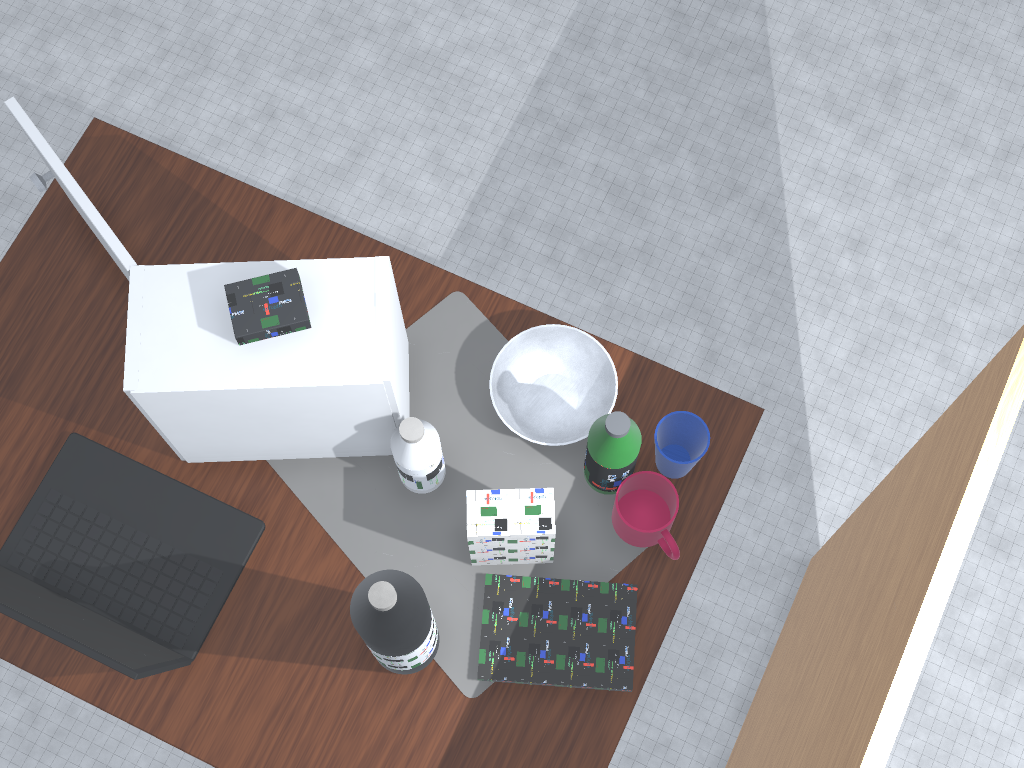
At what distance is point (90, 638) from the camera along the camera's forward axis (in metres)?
1.67

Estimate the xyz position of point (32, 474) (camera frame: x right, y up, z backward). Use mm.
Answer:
(-646, -122, -1887)

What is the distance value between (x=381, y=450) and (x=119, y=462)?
0.35 metres

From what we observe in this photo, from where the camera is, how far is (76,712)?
2400mm

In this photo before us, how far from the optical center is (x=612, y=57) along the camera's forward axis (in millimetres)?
2815

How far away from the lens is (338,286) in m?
1.66

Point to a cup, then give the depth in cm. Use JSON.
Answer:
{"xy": [680, 443], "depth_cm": 188.1}

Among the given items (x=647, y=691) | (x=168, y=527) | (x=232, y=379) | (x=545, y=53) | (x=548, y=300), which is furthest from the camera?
(x=545, y=53)

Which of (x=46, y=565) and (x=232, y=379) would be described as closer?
(x=232, y=379)

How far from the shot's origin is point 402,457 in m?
1.74

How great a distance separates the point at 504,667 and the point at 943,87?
1.63 m

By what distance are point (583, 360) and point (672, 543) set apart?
0.29 metres

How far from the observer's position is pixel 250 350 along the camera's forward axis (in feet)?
5.35

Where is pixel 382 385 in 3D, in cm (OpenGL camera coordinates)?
(-15.0, -0.2, -162.1)

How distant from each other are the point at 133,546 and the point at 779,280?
1354 mm

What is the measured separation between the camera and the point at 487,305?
1.96 metres

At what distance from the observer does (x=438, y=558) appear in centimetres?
184.2

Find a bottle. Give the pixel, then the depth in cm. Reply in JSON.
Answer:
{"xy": [611, 452], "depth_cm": 171.5}

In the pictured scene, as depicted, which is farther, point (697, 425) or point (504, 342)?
point (504, 342)
